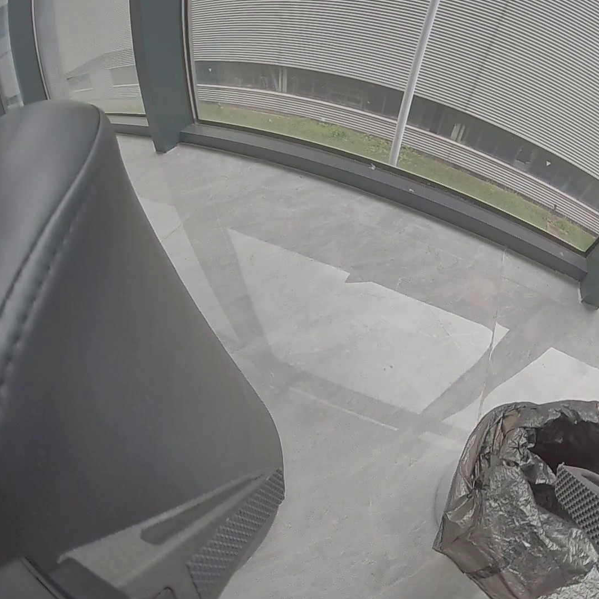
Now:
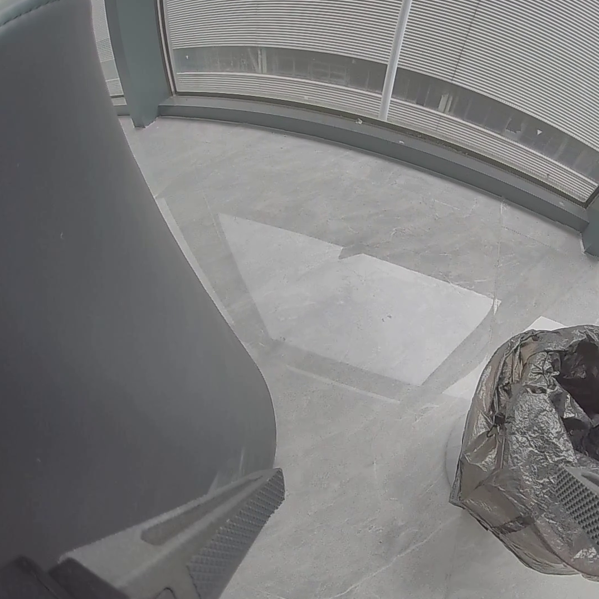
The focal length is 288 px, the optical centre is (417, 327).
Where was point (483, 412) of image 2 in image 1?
[465, 476]
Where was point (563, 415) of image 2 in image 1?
[534, 483]
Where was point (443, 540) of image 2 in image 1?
[429, 574]
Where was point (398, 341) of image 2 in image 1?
[398, 390]
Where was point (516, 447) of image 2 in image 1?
[488, 511]
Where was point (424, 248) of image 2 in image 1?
[427, 299]
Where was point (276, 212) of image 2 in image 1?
[290, 256]
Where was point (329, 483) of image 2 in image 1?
[328, 518]
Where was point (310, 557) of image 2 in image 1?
[307, 583]
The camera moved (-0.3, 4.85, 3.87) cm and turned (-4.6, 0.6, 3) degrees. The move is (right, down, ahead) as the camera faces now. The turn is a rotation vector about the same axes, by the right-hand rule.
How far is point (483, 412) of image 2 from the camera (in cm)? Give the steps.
In image 1: (465, 476)
Lens distortion: too large to triangulate
Estimated depth ≈ 21.1 cm
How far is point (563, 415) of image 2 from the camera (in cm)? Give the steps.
In image 1: (534, 483)
Lens distortion: too large to triangulate
Estimated depth ≈ 21.7 cm
